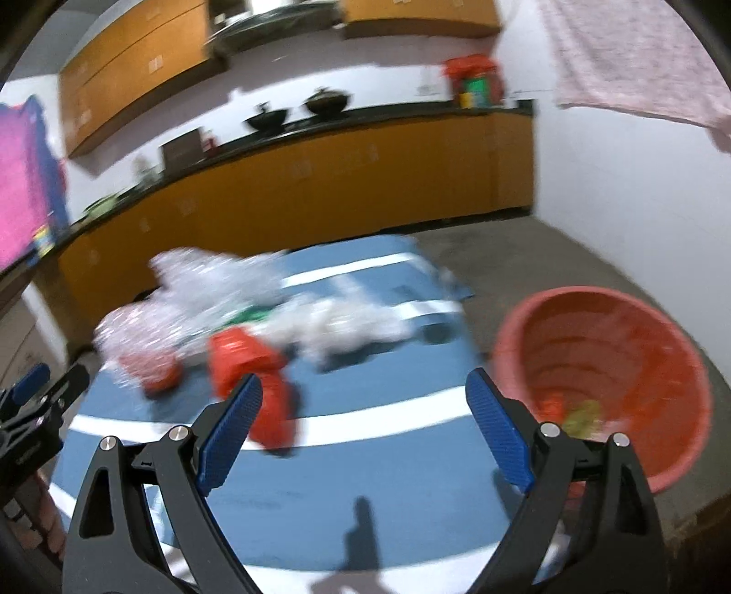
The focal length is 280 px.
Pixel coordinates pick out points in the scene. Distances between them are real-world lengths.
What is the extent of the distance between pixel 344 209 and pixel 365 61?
121.9cm

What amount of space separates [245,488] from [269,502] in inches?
0.99

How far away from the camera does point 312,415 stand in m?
0.222

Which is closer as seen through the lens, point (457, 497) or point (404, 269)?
point (457, 497)

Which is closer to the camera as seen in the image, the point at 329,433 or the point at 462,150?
the point at 329,433

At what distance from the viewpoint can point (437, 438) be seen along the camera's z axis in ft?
0.603

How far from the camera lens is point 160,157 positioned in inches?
64.55

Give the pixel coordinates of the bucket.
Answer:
(607, 347)

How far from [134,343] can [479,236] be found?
5.649 ft

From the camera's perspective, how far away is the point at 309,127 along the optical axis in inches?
53.20

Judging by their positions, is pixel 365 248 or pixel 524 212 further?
pixel 524 212

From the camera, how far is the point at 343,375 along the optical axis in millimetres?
255

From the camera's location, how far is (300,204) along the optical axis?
61.70 inches

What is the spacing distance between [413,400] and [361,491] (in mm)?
86

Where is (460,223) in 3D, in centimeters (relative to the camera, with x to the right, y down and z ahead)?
(64.8, -50.7, 180.2)

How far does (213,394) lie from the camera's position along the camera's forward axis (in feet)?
0.833

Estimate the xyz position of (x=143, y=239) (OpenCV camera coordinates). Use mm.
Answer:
(-1556, -405, 1488)

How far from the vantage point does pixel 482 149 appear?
4.823ft
